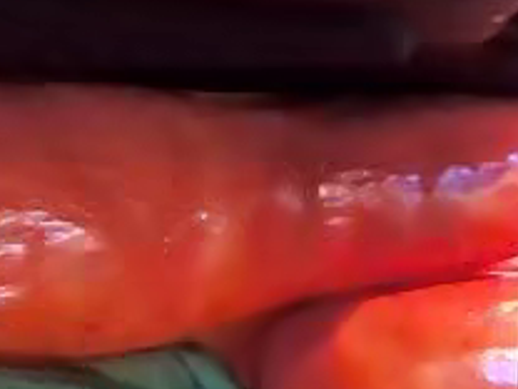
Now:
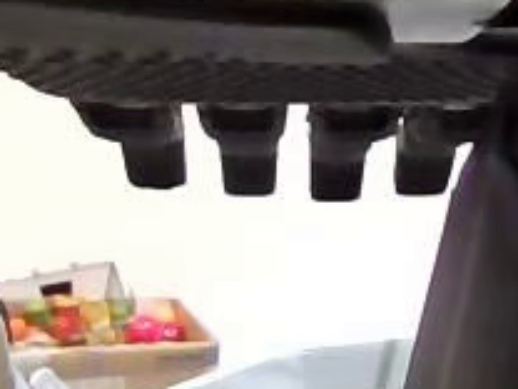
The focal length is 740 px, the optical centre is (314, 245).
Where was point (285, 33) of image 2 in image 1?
on the gripper
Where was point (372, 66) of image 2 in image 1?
on the gripper
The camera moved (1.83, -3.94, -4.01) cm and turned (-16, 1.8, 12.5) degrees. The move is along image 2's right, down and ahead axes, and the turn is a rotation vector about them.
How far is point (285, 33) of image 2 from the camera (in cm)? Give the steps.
In image 1: it moves with the camera, so can't triangulate
Depth by eye ≈ 6.3 cm
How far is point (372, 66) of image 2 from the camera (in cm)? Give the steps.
In image 1: it moves with the camera, so can't triangulate
Depth by eye ≈ 7.0 cm
